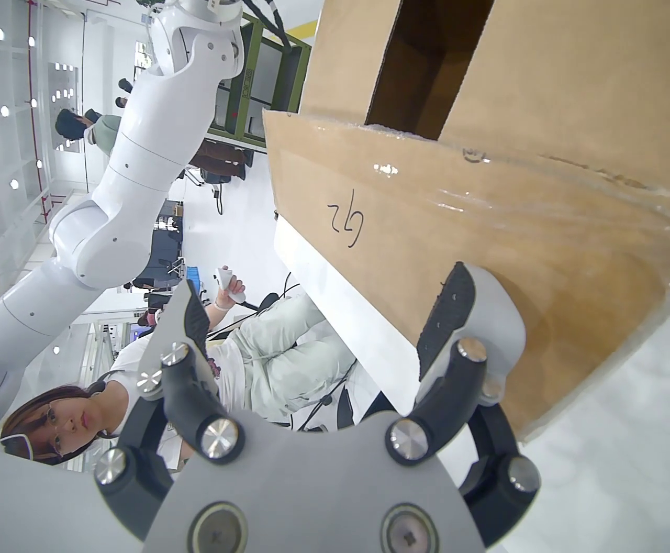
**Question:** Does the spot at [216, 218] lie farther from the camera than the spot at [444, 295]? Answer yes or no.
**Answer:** yes

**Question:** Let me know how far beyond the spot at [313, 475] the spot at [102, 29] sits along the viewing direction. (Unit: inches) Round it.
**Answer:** 163 inches

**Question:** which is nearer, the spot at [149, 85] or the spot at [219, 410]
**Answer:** the spot at [219, 410]

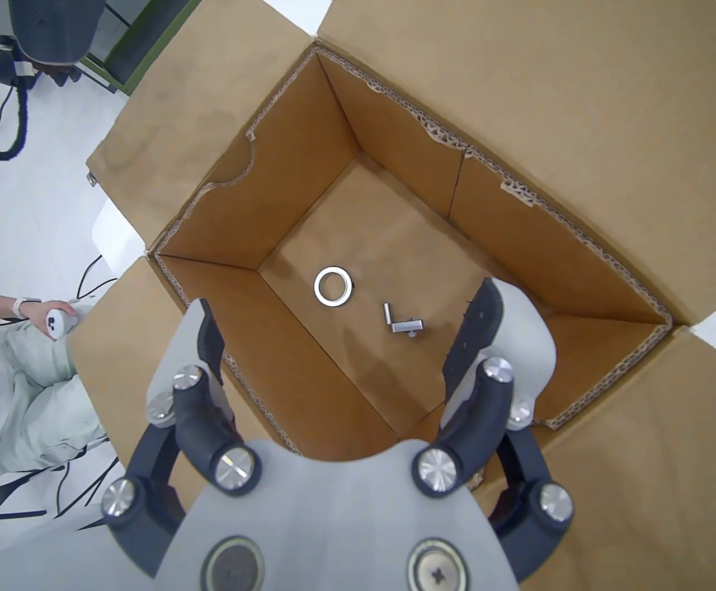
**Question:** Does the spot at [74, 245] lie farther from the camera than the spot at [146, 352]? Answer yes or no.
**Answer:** yes

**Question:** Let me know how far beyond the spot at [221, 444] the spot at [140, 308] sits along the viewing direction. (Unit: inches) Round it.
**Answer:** 6 inches

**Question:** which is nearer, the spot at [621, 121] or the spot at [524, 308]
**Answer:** the spot at [524, 308]

